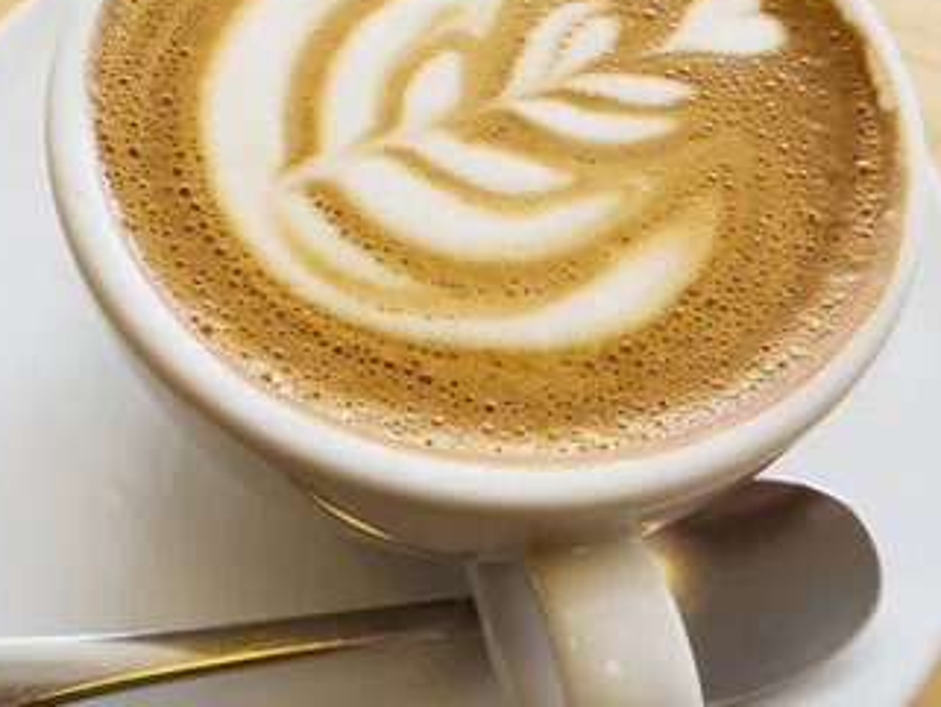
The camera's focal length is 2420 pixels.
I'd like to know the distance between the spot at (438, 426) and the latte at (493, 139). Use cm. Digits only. 3.9
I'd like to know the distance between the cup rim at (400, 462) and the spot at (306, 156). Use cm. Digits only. 4.1
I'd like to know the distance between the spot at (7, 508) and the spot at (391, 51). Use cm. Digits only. 6.7
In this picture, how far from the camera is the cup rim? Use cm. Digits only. 24.2
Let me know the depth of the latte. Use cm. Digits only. 27.3
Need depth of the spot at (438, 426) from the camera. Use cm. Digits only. 24.8
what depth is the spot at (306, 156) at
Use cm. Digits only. 26.7
